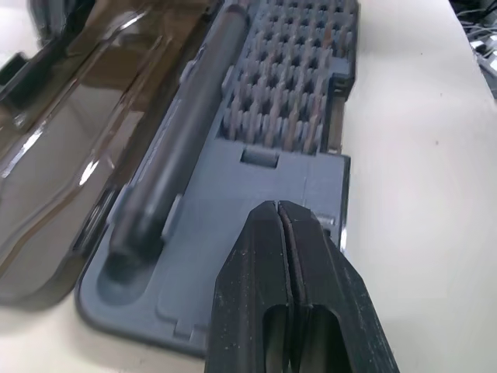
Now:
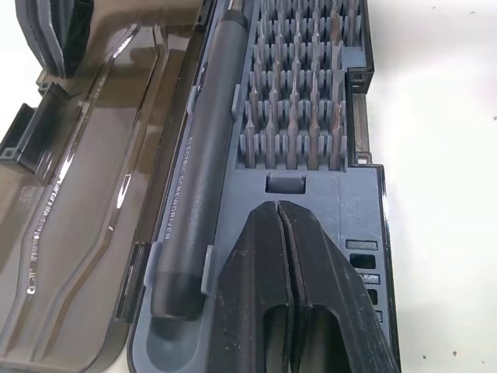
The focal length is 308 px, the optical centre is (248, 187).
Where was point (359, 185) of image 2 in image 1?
[327, 170]
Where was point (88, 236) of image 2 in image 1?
[56, 182]
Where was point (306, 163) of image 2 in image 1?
[281, 144]
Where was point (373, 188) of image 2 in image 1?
[338, 175]
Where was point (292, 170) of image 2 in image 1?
[268, 148]
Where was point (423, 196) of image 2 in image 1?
[381, 192]
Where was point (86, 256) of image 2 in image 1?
[50, 200]
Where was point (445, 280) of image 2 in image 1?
[391, 265]
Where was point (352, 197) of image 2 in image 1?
[319, 179]
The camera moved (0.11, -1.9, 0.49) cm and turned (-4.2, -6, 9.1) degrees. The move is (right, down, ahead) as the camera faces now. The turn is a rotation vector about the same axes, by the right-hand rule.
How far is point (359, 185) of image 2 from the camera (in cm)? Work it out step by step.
Same point in image 1: (327, 170)
Lens distortion: small
With the camera's turn undone = (327, 170) rotated by (4.2, 6, -9.1) degrees = (357, 131)
Shift in y = 131 - 185 = -54 px
Pixels from centre = 131 - 187 = -56 px
Depth = (focal length * move down - pixels from centre * move ahead) / shift = (308 * (-1.9) - (-56) * 0.49) / (-54) = (-585.2 - (-27.44)) / (-54) = -557.76 / (-54) = 10.3 cm
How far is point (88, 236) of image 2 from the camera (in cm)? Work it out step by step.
Same point in image 1: (56, 182)
Lens distortion: small
With the camera's turn undone = (56, 182) rotated by (4.2, 6, -9.1) degrees = (98, 187)
Shift in y = 187 - 236 = -49 px
Pixels from centre = 187 - 187 = 0 px
Depth = (focal length * move down - pixels from centre * move ahead) / shift = (308 * (-1.9) - 0 * 0.49) / (-49) = (-585.2 - 0) / (-49) = -585.2 / (-49) = 11.9 cm
